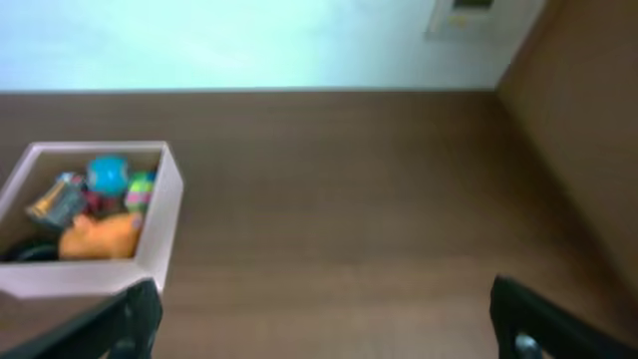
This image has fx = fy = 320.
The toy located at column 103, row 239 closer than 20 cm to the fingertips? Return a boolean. false
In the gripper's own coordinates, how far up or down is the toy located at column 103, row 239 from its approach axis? down 16.5 cm
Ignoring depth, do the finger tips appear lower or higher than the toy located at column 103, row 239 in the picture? lower
